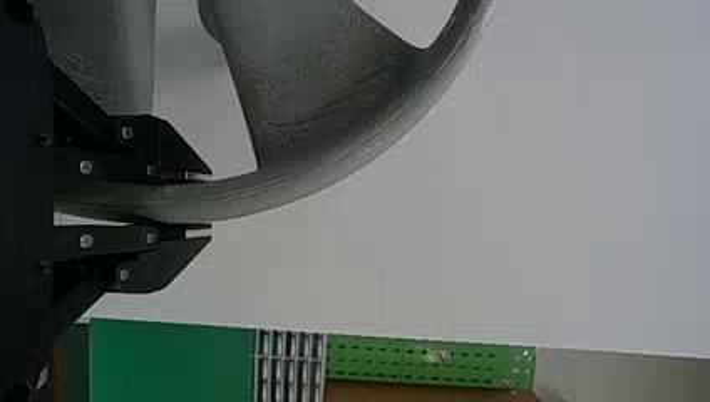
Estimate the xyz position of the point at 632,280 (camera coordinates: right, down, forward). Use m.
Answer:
(0.288, 0.080, 0.374)

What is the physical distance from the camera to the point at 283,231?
1.202 ft

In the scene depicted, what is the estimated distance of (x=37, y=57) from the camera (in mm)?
79

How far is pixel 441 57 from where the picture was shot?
0.13 metres

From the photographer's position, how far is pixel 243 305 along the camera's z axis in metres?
0.37

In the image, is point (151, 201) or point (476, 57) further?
point (476, 57)

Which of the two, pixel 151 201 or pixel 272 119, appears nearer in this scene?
pixel 151 201

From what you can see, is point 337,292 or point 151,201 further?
point 337,292

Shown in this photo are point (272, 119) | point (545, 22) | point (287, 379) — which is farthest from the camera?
point (287, 379)

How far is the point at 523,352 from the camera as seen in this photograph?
129.4 centimetres

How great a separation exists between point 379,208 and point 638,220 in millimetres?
269

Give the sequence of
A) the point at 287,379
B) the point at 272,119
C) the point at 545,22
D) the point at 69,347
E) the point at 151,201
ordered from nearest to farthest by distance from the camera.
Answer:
the point at 151,201 → the point at 272,119 → the point at 545,22 → the point at 69,347 → the point at 287,379

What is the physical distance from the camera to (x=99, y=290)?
4.11 inches

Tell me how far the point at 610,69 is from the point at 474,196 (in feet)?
0.60

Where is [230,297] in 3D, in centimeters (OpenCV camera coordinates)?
(-13.0, 9.6, 37.2)

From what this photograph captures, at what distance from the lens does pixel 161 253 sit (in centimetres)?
12.2

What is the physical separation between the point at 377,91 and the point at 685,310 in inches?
17.18

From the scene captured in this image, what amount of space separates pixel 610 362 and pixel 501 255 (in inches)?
53.83

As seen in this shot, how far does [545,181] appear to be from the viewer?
1.196ft

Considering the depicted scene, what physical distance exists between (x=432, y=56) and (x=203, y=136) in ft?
0.93

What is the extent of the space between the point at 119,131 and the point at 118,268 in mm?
43

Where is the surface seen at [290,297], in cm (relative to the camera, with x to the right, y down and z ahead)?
(-6.8, 9.6, 37.3)

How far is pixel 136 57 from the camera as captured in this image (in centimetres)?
14.9
